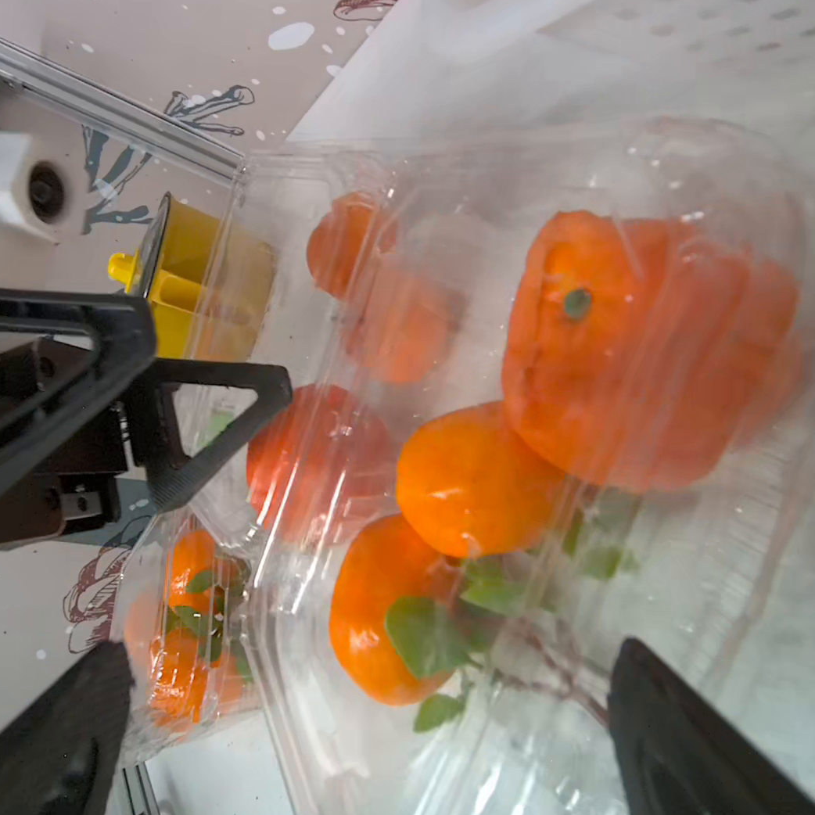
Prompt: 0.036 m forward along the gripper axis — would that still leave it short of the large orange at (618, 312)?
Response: Yes.

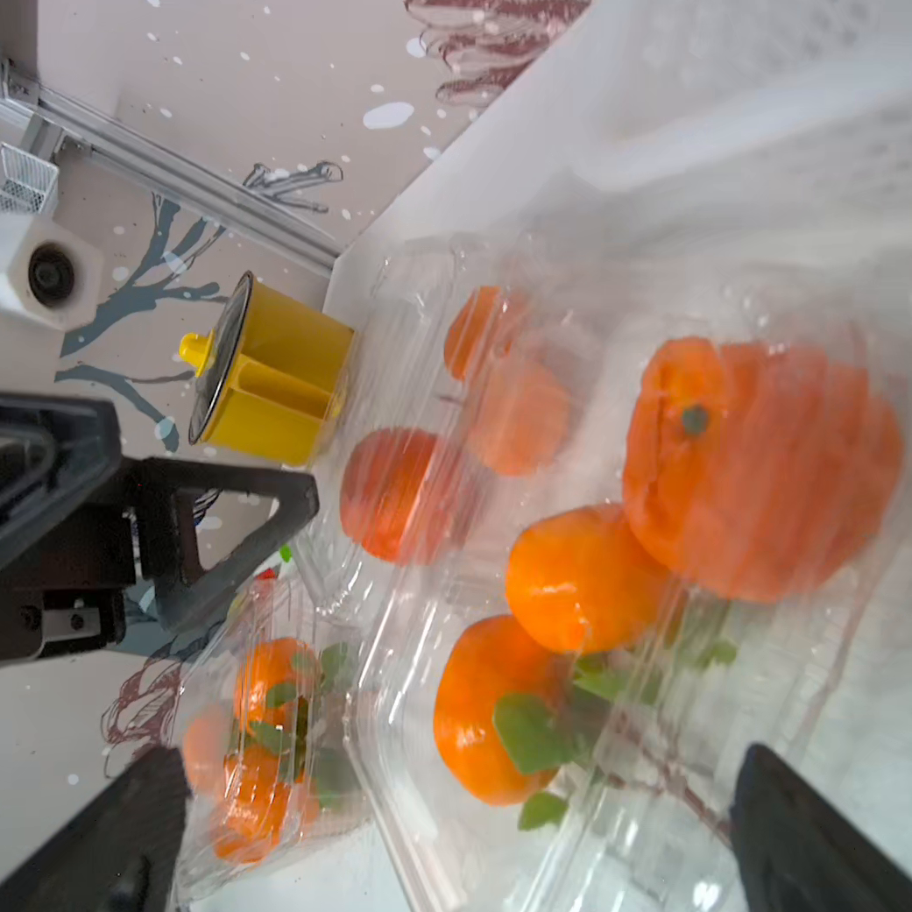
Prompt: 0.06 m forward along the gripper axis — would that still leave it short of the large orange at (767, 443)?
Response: Yes.

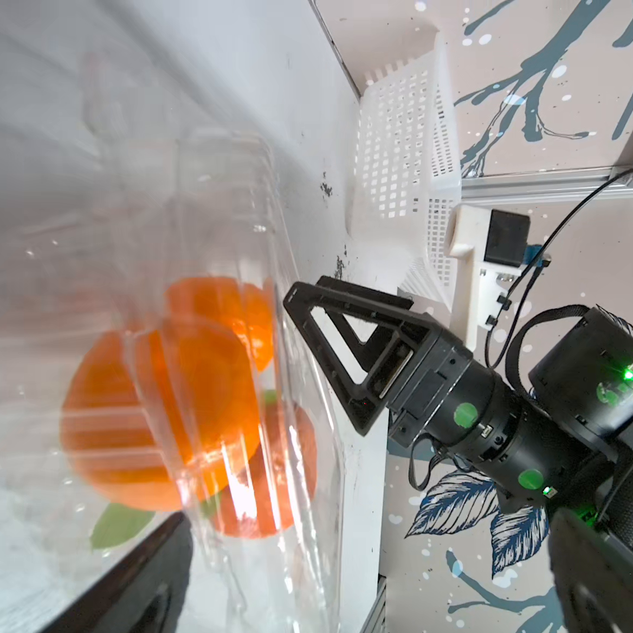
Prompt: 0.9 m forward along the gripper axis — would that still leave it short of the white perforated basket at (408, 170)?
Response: No.

